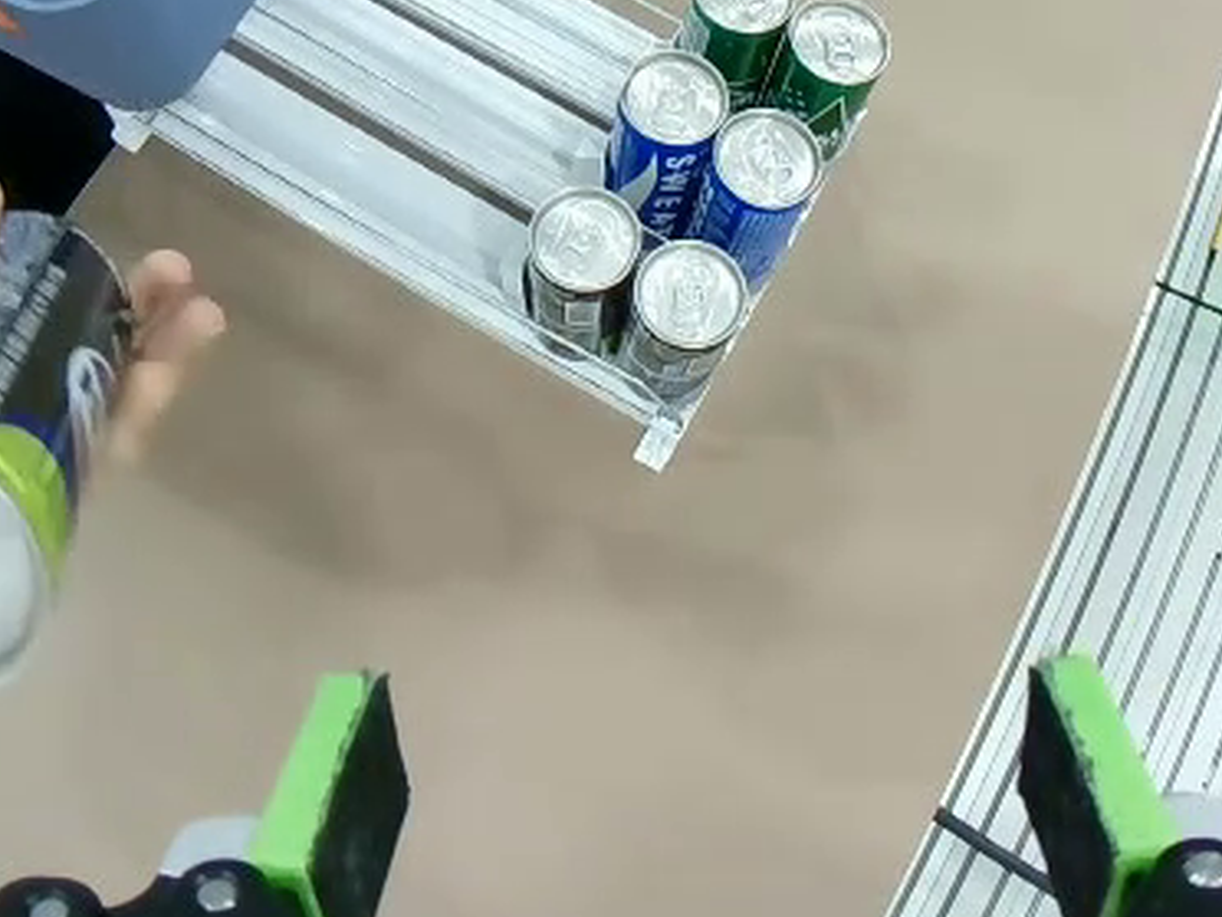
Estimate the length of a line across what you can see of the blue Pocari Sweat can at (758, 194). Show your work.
Physical size ~ 4.8 cm
Opposite edges: (709, 168), (799, 215)
Size in the image = sqrt((799 - 709)**2 + (215 - 168)**2) = 102 px
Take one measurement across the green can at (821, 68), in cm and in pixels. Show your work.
Physical size ~ 4.6 cm
Opposite edges: (787, 50), (868, 93)
Size in the image = sqrt((868 - 787)**2 + (93 - 50)**2) = 92 px
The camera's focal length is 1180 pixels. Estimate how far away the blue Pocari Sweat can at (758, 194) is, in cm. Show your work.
Distance from the camera = focal length * physical size / size in the image = 1180 * 4.8 / 102 = 55.5 cm
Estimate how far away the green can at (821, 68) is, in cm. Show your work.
Distance from the camera = focal length * physical size / size in the image = 1180 * 4.6 / 92 = 59.0 cm
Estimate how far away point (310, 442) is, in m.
0.611
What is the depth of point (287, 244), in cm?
64.2
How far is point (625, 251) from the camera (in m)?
0.539
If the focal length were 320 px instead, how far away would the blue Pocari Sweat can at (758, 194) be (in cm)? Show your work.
Distance from the camera = focal length * physical size / size in the image = 320 * 4.8 / 102 = 15.1 cm
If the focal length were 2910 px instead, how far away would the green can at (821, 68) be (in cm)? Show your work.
Distance from the camera = focal length * physical size / size in the image = 2910 * 4.6 / 92 = 145.5 cm
